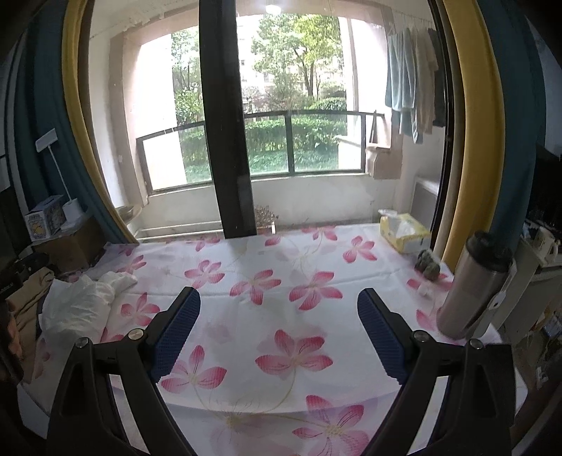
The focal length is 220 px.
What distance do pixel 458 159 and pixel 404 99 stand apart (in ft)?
2.603

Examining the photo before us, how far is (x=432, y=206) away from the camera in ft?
5.384

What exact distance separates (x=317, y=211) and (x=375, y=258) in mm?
1693

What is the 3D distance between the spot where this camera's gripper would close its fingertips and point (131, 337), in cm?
8.9

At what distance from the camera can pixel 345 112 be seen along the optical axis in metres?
1.790

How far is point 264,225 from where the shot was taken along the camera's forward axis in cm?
186.3

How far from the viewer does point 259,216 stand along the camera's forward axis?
1.846 m

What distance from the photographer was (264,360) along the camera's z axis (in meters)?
0.277

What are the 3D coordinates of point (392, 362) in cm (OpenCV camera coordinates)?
(4.6, 5.3, 6.7)

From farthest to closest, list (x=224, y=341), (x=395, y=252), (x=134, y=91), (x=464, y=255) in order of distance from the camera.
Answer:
(x=134, y=91) → (x=395, y=252) → (x=224, y=341) → (x=464, y=255)

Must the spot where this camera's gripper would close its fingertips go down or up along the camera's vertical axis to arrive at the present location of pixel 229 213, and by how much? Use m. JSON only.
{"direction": "up", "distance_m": 0.093}

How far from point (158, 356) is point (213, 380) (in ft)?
0.819

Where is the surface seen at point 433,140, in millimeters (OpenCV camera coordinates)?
(1570, -938, 1656)

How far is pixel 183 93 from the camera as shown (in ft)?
5.130

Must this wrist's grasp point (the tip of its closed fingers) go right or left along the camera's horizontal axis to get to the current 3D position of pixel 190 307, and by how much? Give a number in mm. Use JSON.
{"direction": "left", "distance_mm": 47}

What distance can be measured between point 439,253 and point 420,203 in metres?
1.497

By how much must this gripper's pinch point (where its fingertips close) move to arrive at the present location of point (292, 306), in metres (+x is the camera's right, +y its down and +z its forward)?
(0.021, 0.094, 0.238)

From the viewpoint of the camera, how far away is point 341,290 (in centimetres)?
38.3

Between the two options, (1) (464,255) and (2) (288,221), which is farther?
(2) (288,221)

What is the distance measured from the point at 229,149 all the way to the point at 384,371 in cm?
59.5

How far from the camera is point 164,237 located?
2.087m

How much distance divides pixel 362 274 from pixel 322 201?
67.98 inches

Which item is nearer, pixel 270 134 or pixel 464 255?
pixel 464 255

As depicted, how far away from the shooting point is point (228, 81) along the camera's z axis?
463mm

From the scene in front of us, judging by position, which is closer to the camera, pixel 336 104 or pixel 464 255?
pixel 464 255

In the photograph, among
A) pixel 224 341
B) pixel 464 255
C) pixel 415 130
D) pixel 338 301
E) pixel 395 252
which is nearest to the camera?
pixel 464 255

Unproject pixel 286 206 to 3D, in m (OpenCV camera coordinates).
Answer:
(0.060, -0.251, 2.051)
